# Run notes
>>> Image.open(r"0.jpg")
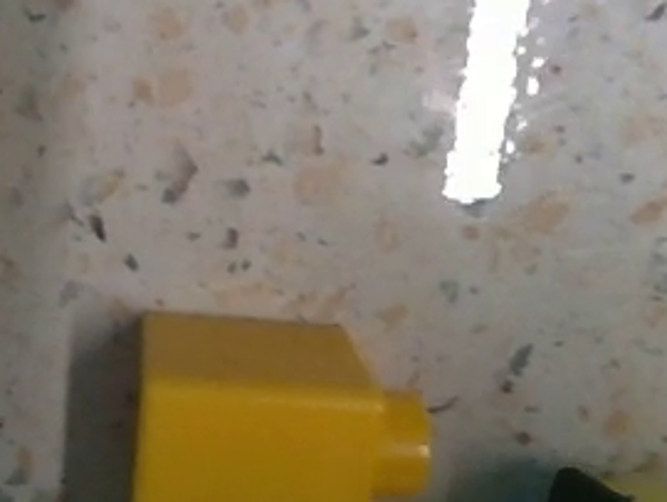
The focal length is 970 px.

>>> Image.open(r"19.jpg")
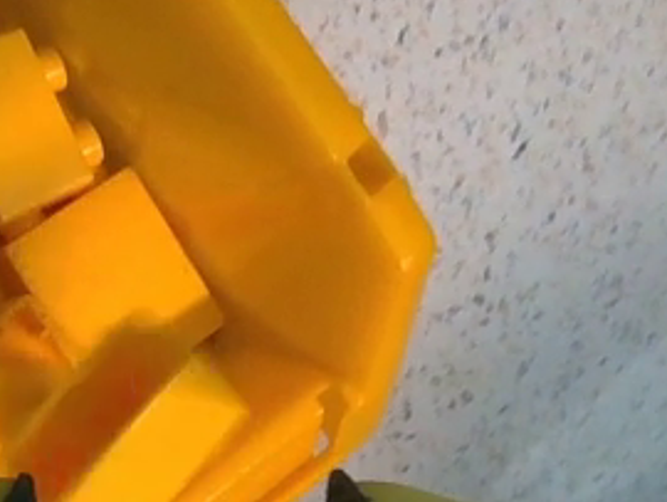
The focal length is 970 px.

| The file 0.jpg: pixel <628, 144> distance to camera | 91 mm |
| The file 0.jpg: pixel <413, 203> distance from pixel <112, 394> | 33 mm |
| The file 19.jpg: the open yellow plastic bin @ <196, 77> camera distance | 154 mm |
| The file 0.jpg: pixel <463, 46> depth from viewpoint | 86 mm |
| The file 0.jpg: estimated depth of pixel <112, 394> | 90 mm |
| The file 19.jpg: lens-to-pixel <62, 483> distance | 132 mm |
